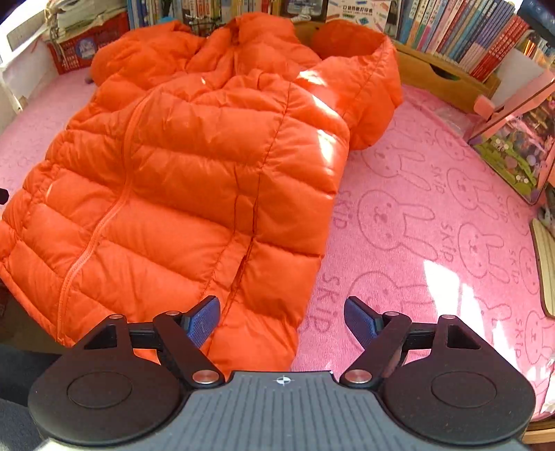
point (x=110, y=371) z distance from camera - 5 cm
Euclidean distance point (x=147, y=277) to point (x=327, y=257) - 19 cm
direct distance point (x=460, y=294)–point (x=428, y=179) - 19 cm
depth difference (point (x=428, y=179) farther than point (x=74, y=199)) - 12 cm
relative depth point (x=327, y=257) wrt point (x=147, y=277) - 6 cm
